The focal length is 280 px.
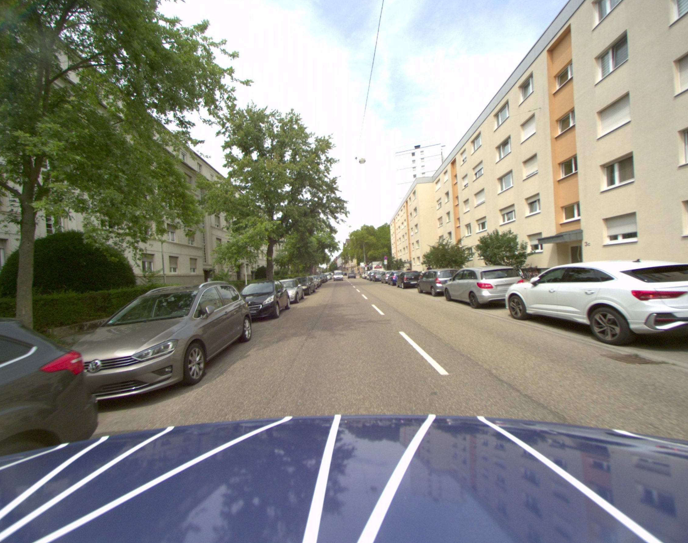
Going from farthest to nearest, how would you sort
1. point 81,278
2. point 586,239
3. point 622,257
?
1. point 586,239
2. point 622,257
3. point 81,278

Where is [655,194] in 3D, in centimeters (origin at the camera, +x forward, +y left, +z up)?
(1223, -1325, 328)

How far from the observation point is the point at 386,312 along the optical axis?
36.6 ft

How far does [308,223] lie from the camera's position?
97.5ft

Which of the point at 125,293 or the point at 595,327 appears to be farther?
the point at 125,293

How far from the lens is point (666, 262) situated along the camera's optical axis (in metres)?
11.9

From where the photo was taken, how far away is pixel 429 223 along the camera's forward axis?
44.8 metres

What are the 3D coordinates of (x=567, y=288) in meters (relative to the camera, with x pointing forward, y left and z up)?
(6.33, -4.98, -0.39)

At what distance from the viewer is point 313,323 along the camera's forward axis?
30.2 ft

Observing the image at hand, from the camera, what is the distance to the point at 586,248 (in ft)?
52.5

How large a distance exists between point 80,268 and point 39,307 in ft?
10.8

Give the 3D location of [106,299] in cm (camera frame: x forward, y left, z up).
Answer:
(986, 858, -101)

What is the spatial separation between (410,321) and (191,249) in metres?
27.4

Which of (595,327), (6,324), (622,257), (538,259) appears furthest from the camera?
(538,259)

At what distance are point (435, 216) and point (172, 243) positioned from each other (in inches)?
1438

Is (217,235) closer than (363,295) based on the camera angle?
No

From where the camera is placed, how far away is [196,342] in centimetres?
439

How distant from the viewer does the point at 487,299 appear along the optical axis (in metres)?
9.82

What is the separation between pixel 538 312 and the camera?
7.17 m

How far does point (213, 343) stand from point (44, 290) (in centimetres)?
939

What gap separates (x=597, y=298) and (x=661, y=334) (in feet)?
3.51

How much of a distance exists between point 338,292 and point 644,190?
1732cm

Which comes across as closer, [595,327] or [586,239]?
[595,327]
